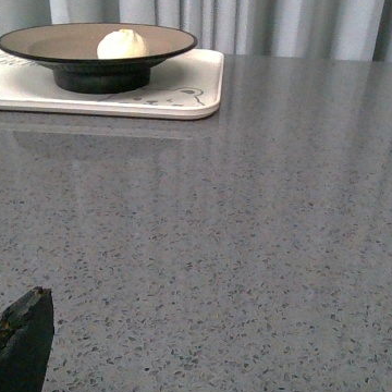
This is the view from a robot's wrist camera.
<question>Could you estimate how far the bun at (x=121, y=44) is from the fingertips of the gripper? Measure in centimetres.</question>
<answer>42.3 centimetres.</answer>
